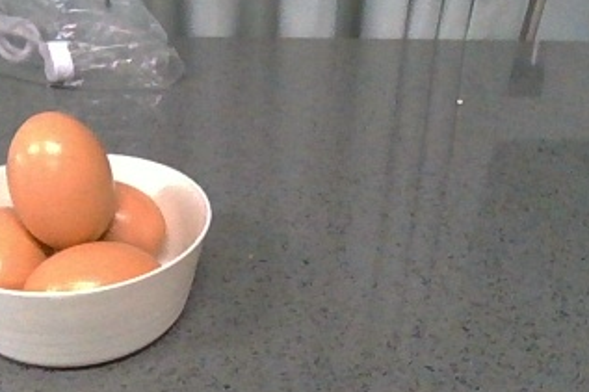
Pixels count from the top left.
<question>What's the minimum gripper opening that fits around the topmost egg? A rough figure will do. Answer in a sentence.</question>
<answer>My estimate is 4 cm.</answer>
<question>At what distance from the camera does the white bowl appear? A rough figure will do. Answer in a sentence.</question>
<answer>Its depth is about 28 cm.</answer>
